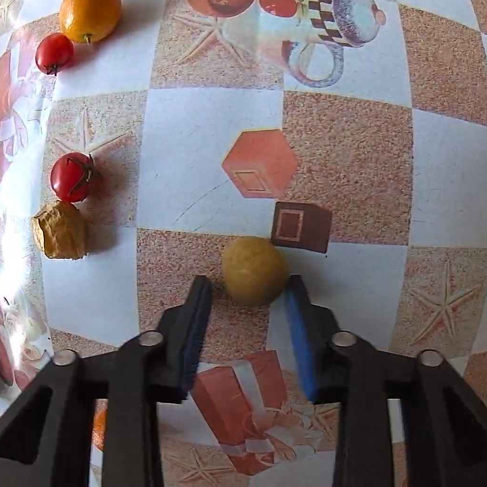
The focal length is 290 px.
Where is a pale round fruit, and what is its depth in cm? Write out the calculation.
Location: (256, 273)
Endpoints: (255, 237), (255, 305)
Size in the image = 305 - 237 = 68 px
True size ≈ 3.0 cm
Distance from the camera = focal length · true size / size in the image = 290 · 3.0 / 68 = 12.8 cm
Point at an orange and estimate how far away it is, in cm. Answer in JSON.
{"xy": [91, 8], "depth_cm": 11.7}
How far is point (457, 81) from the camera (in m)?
0.134
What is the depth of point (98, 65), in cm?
14.6
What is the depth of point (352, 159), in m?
0.140
